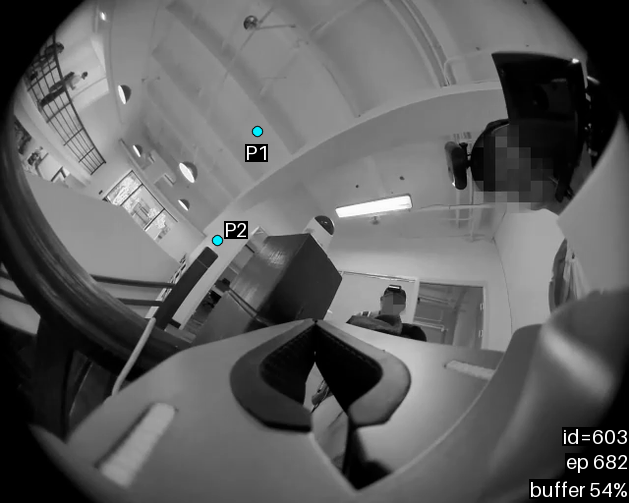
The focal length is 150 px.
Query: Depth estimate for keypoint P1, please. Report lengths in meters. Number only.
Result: 2.45
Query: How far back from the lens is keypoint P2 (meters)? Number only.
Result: 2.52
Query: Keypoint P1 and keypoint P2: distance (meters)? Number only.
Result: 2.35
